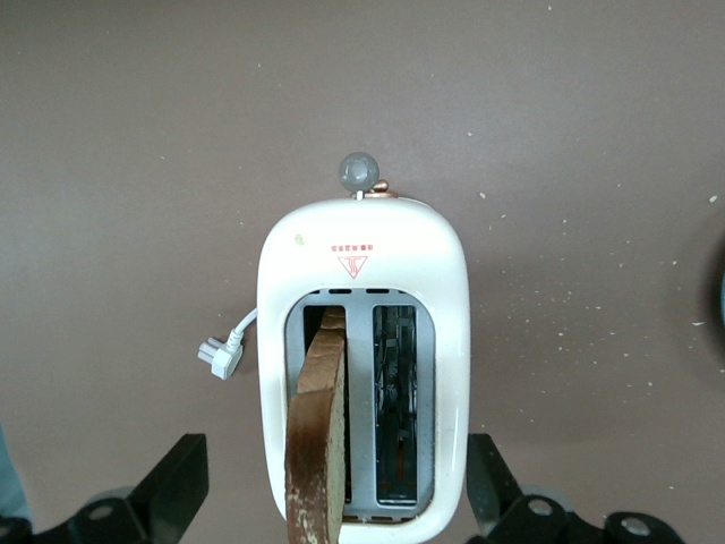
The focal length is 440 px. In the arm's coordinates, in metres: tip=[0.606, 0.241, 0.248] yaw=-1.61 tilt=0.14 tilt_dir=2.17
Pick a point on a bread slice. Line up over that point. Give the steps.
Bread slice: at (315, 414)
Spot straight below the gripper: (368, 352)
Offset right in the picture ≈ -0.018 m
Offset up in the picture ≈ -0.007 m
Picture right, in the arm's axes = (cos(yaw), sin(yaw)) = (cos(-1.61), sin(-1.61)) = (-0.039, -0.999)
Picture up, in the arm's axes = (-sin(yaw), cos(yaw)) = (0.999, -0.039)
Move = offset right × picture right + offset up × picture up = -0.018 × (-0.039, -0.999) + (-0.007) × (0.999, -0.039) = (-0.006, 0.018) m
New position = tip + move = (0.606, 0.241) + (-0.006, 0.018) = (0.600, 0.259) m
Distance to move = √((-0.006)² + 0.018²) = 0.019 m
Lined up to begin with (within 0.02 m)? 0.019 < 0.02, so yes
